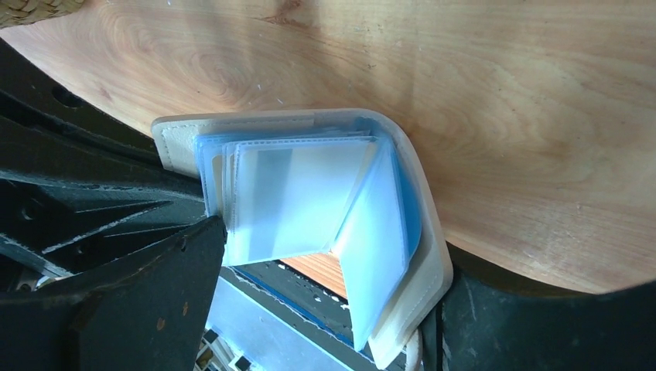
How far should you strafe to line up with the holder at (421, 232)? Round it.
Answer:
4 cm to the right
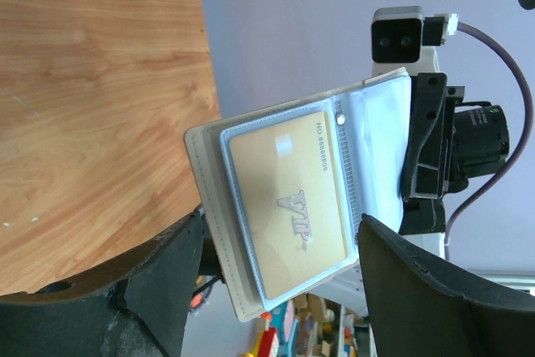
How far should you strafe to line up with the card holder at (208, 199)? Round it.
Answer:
3 cm to the left
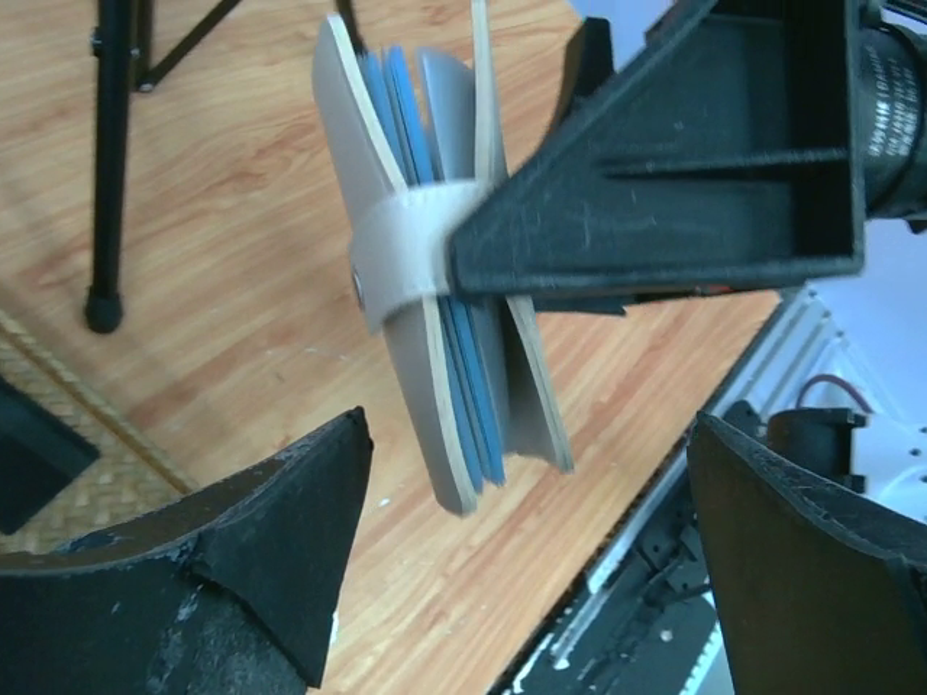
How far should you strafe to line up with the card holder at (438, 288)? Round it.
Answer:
2 cm to the left
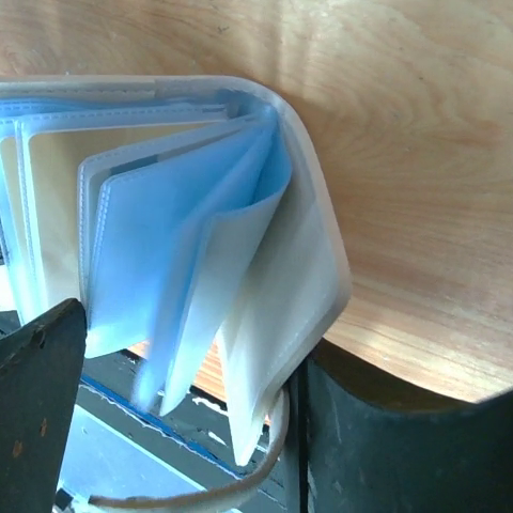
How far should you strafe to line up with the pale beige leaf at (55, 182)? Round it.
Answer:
3 cm to the left
